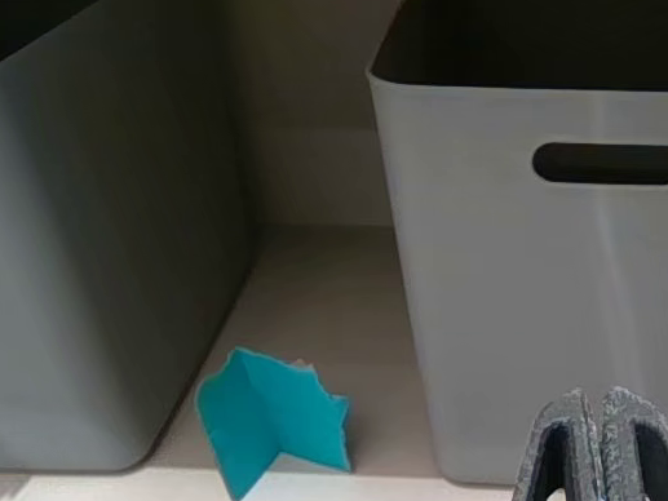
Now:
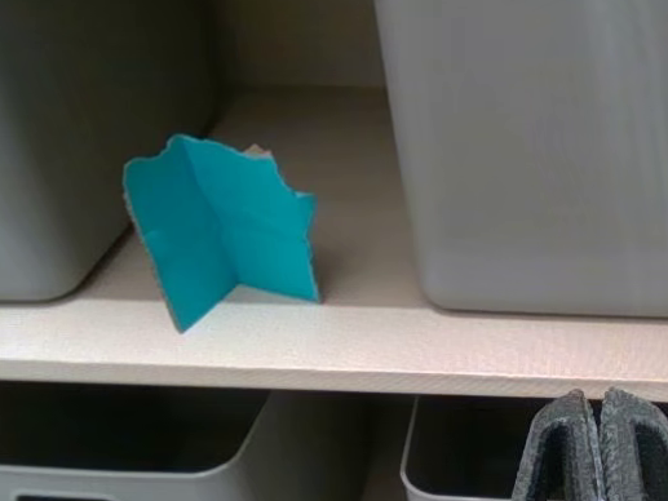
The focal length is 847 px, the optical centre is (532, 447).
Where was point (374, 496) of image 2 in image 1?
out of view
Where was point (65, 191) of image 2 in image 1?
[137, 384]
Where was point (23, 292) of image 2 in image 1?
[99, 464]
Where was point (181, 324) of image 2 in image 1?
[235, 496]
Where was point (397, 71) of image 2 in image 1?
[419, 321]
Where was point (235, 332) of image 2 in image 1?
out of view
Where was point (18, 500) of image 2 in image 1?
out of view
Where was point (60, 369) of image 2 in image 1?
out of view
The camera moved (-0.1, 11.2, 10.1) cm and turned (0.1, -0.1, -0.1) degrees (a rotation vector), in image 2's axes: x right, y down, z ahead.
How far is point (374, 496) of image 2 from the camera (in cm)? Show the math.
In image 1: out of view, so can't triangulate
Estimated depth ≈ 93.9 cm
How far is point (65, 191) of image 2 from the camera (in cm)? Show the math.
In image 1: (137, 384)
Lens distortion: small
With the camera's turn undone = (137, 384) rotated by (-0.1, 0.1, 0.1) degrees = (139, 385)
Shift in y = 385 - 191 = 194 px
Pixels from centre = 385 - 447 = -62 px
Depth = (focal length * move down - pixels from centre * move ahead) / shift = (847 * 11.2 - (-62) * 10.1) / 194 = (9486.4 - (-626.2)) / 194 = 10112.6 / 194 = 52.1 cm
